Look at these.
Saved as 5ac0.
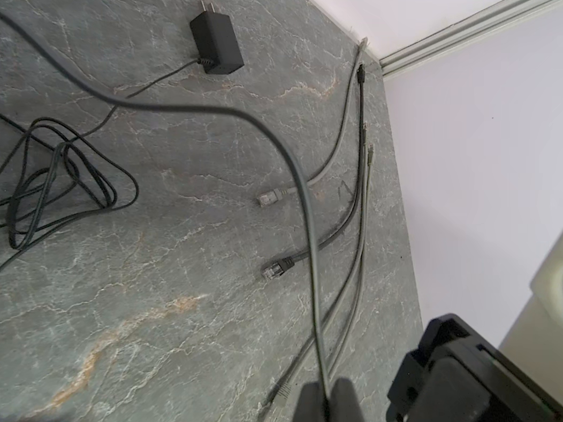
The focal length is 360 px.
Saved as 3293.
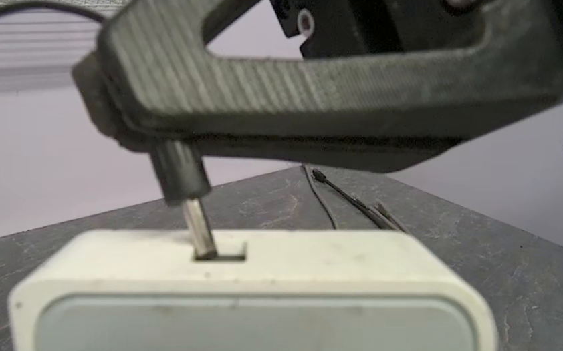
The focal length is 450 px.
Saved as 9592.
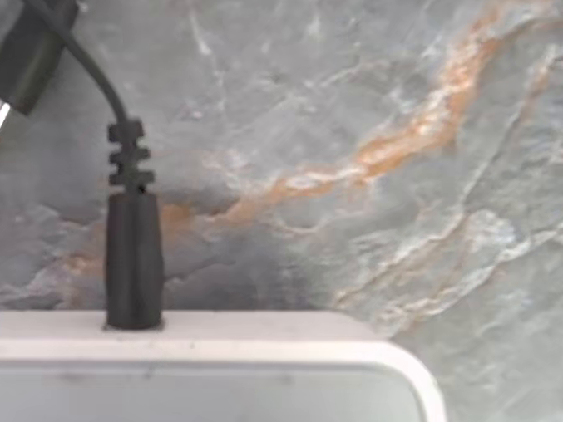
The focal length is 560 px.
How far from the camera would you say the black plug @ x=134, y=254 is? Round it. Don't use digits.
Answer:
Eight centimetres
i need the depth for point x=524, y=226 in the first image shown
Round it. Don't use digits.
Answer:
Sixty-five centimetres
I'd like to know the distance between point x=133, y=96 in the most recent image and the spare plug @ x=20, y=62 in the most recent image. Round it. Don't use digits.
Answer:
Two centimetres
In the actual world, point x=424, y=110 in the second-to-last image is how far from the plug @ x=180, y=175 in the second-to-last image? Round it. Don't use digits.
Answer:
Four centimetres
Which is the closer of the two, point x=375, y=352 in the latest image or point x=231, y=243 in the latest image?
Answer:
Point x=375, y=352 in the latest image
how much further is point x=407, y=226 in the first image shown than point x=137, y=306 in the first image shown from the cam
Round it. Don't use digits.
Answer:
Fifty centimetres
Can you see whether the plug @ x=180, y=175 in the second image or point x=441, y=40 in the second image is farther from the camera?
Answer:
Point x=441, y=40 in the second image
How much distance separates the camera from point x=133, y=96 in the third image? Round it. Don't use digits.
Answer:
Nine centimetres
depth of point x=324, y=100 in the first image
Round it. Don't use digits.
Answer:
Fifty-five centimetres
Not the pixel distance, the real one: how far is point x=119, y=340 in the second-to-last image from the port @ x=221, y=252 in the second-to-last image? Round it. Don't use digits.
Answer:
Two centimetres
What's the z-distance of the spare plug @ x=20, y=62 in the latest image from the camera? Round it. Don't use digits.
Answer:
Eight centimetres
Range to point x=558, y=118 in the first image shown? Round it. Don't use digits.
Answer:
Sixty-two centimetres
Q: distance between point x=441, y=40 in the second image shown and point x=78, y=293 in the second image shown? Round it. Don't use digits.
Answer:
Eight centimetres
